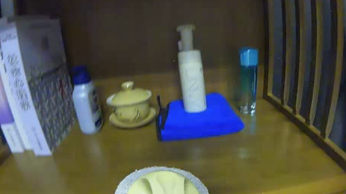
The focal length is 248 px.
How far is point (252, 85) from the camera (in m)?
0.444
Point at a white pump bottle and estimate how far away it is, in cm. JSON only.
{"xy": [192, 72], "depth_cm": 43.5}
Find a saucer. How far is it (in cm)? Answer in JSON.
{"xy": [137, 124], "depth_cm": 43.9}
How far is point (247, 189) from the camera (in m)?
0.276
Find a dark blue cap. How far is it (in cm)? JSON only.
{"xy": [81, 76], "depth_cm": 39.3}
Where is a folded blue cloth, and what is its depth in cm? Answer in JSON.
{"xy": [203, 121], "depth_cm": 41.6}
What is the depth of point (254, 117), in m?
0.455
